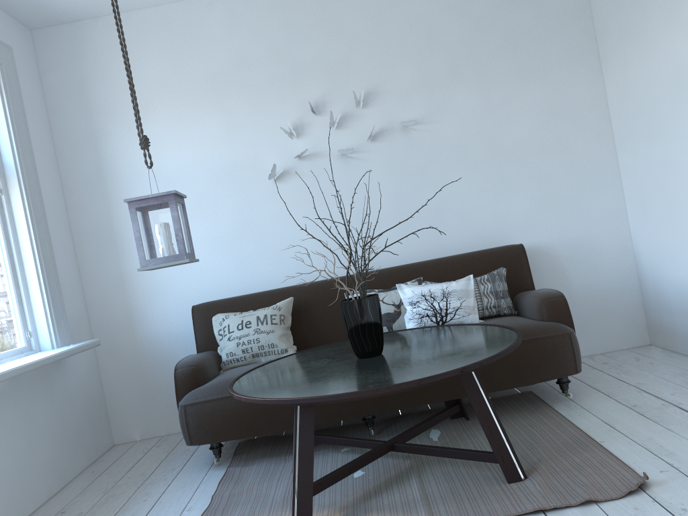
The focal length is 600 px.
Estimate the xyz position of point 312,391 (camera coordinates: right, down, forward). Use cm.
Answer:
(-12, 45, 220)

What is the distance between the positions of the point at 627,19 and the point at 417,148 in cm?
143

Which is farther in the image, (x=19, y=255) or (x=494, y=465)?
(x=19, y=255)

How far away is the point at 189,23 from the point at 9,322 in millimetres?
2188

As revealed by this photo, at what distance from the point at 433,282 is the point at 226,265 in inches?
54.1

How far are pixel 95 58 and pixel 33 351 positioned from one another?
1958 mm

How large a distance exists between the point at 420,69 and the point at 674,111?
1.54 meters

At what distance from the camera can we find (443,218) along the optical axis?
13.0 ft

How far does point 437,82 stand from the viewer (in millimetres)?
3933

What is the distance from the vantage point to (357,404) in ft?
9.83

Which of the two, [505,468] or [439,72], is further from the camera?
[439,72]

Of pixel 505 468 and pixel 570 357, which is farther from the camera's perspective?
pixel 570 357

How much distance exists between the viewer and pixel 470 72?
3931 mm

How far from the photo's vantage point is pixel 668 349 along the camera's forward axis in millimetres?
3755

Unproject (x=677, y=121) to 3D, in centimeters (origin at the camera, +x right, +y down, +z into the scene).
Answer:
(179, -79, 320)

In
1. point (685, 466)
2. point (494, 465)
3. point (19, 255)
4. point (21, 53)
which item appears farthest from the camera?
point (21, 53)

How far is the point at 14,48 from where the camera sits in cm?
367

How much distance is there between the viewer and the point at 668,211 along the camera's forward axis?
346cm

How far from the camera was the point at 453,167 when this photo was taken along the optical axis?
395 cm

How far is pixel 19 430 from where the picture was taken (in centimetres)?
299

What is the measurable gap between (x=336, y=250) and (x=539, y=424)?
1732 millimetres

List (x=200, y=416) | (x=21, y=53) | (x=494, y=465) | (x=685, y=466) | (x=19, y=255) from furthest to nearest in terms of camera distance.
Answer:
(x=21, y=53) > (x=19, y=255) > (x=200, y=416) > (x=494, y=465) > (x=685, y=466)

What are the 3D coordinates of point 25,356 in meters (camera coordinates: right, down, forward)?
(-1.72, 0.47, 3.21)
